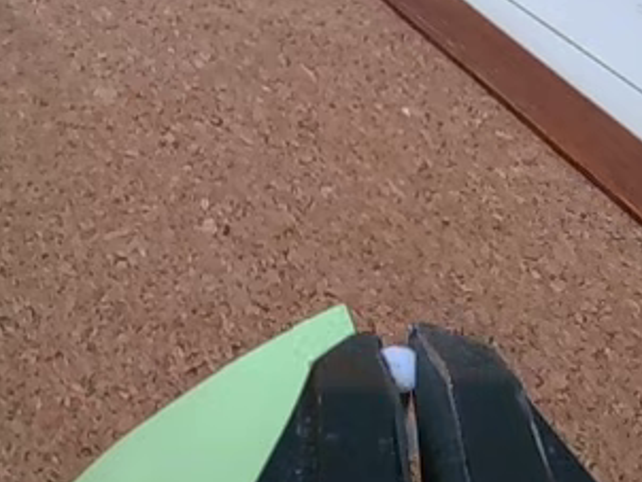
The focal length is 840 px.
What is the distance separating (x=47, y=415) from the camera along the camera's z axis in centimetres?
14.7

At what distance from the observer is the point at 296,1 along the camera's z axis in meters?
0.236

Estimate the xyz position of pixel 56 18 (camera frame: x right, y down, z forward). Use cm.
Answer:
(-7.2, -6.1, 23.0)

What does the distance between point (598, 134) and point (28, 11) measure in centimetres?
15.5

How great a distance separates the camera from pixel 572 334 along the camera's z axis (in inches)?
6.32

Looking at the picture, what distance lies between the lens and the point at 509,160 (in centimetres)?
19.3

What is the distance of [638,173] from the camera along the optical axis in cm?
18.8

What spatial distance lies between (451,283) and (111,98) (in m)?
0.097

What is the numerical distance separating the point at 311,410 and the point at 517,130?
5.43 inches

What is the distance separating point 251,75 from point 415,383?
138mm

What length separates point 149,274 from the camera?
0.554 ft

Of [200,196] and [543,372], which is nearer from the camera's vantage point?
[543,372]

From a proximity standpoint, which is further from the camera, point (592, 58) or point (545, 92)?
point (592, 58)

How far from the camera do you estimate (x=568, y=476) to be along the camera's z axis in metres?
0.070

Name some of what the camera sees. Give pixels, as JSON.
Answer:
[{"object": "tiny white-headed pushpin", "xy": [398, 372]}]

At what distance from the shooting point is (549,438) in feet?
0.243

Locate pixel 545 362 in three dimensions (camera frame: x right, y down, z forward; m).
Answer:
(0.042, 0.023, 0.156)

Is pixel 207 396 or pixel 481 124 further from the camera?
pixel 481 124
